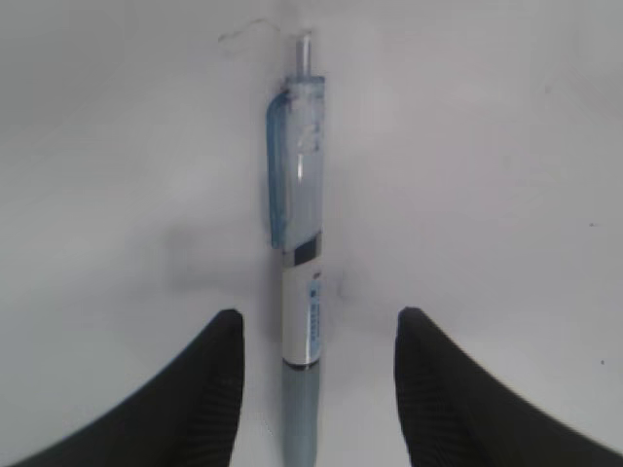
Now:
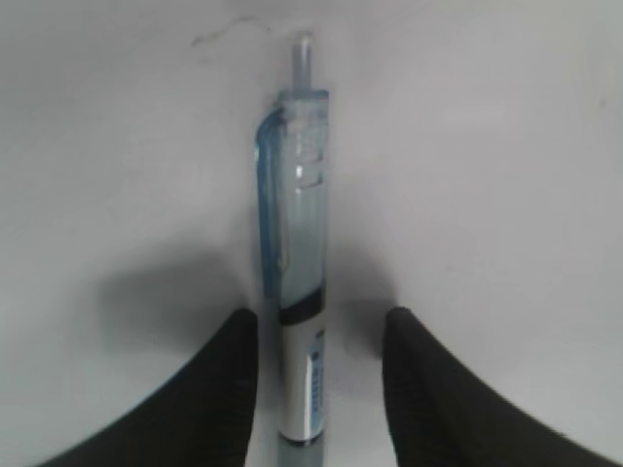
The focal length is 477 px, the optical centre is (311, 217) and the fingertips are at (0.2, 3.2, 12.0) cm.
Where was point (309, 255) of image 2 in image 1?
[308, 209]
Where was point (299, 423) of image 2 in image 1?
[300, 350]
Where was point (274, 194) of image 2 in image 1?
[281, 159]
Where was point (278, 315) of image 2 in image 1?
[282, 259]
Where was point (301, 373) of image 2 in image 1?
[300, 308]
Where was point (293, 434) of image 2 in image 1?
[295, 359]
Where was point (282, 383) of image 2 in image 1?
[284, 318]
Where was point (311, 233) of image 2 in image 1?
[310, 191]
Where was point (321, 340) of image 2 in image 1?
[317, 281]
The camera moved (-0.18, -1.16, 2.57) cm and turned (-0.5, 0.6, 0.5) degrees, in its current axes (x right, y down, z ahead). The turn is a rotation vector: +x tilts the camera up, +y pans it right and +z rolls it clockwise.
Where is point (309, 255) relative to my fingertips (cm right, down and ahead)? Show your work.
Match in image 1: (308, 209)
Lens distortion: small
Without the rotation = (308, 209) rotated by (0.5, -0.6, -0.5) degrees = (303, 205)
Parallax in y = 205 - 255 = -50 px
Pixels from centre = 205 - 217 = -12 px
Depth = (focal length * move down - pixels from centre * move ahead) / parallax = (477 * (-1.16) - (-12) * 2.57) / (-50) = (-553.32 - (-30.84)) / (-50) = -522.48 / (-50) = 10.4 cm
Right of the camera = (x - centre x) * depth / focal length = (309 - 311) * 10.4 / 477 = 0.0 cm
Down from the camera = (y - centre y) * depth / focal length = (255 - 217) * 10.4 / 477 = 0.8 cm
From the fingertips = (right, down, depth) - fingertips = (0.0, 0.8, 10.4) - (0.2, 3.2, 12.0) = (-0.2, -2.4, -1.6) cm
Between the fingers? no
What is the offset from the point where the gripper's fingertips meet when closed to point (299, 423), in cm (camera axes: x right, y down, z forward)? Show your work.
Match in image 1: (300, 350)
Lens distortion: small
Without the rotation = (300, 350) rotated by (0.5, -0.6, -0.5) degrees = (296, 346)
Parallax in y = 346 - 423 = -77 px
Pixels from centre = 346 - 217 = 129 px
Depth = (focal length * move down - pixels from centre * move ahead) / parallax = (477 * (-1.16) - 129 * 2.57) / (-77) = (-553.32 - 331.53) / (-77) = -884.85 / (-77) = 11.5 cm
Right of the camera = (x - centre x) * depth / focal length = (299 - 311) * 11.5 / 477 = -0.3 cm
Down from the camera = (y - centre y) * depth / focal length = (423 - 217) * 11.5 / 477 = 5.0 cm
From the fingertips = (right, down, depth) - fingertips = (-0.3, 5.0, 11.5) - (0.2, 3.2, 12.0) = (-0.5, 1.8, -0.5) cm
Between the fingers? maybe
